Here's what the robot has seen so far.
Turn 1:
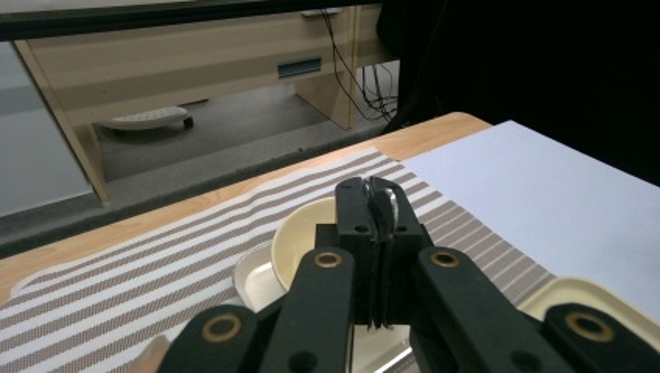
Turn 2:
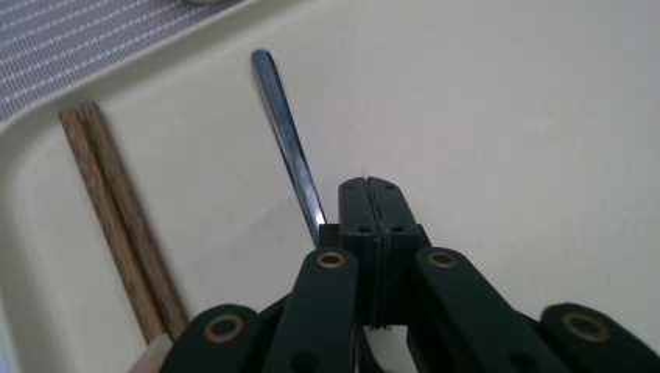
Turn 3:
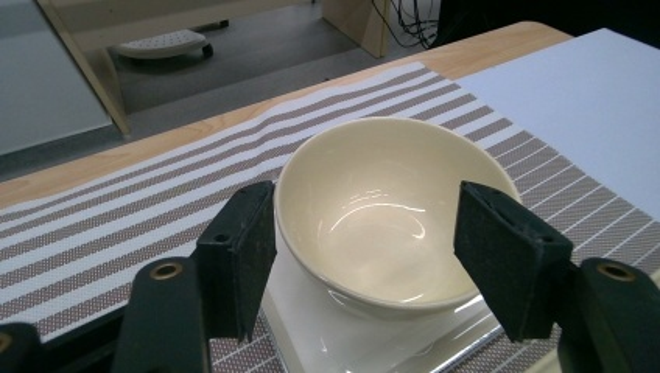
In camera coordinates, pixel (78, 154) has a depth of four feet.
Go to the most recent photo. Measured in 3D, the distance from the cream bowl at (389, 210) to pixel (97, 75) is four feet.
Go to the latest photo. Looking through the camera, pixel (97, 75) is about four feet away.
